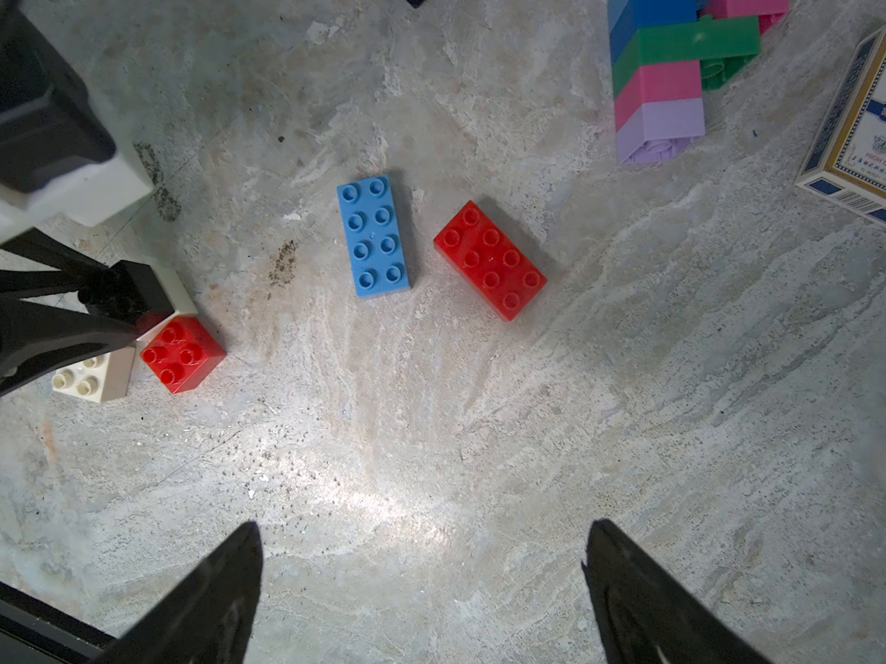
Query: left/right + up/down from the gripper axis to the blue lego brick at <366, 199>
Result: 3.3 cm left; 5.3 cm up
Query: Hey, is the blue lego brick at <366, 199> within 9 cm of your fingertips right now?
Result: no
